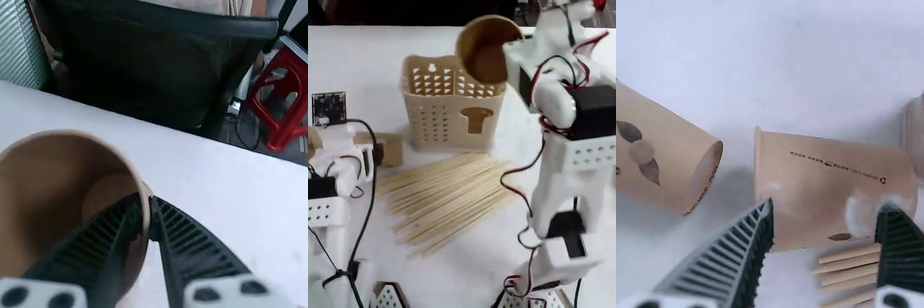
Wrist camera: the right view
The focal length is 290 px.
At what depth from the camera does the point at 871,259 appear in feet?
0.597

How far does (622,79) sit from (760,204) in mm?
187

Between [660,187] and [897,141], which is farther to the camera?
[897,141]

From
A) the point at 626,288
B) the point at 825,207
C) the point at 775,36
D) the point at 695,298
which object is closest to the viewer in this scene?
the point at 695,298

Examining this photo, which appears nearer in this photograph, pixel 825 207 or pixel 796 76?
pixel 825 207

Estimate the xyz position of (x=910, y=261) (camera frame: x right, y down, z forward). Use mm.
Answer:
(44, 33, 88)

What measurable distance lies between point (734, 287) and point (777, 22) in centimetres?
22.4

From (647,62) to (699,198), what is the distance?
0.409ft

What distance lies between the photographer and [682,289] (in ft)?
0.271

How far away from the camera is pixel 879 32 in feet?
0.780

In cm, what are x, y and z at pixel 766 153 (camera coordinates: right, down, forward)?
(-0.2, 0.0, 14.0)

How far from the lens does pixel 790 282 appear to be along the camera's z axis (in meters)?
0.186

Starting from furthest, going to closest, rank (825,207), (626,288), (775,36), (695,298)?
(775,36), (626,288), (825,207), (695,298)

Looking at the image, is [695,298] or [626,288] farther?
[626,288]

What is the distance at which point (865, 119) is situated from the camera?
21.6 centimetres

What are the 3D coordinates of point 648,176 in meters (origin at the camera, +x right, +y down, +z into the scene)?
(-0.063, 0.012, 0.158)

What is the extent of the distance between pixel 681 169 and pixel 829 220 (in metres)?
0.082

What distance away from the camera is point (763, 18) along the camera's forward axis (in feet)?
0.824

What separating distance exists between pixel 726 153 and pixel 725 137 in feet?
0.044

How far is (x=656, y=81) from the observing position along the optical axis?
24.0cm

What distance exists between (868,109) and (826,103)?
3.3 centimetres

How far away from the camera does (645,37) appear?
0.834 feet

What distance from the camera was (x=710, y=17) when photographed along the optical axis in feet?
0.839
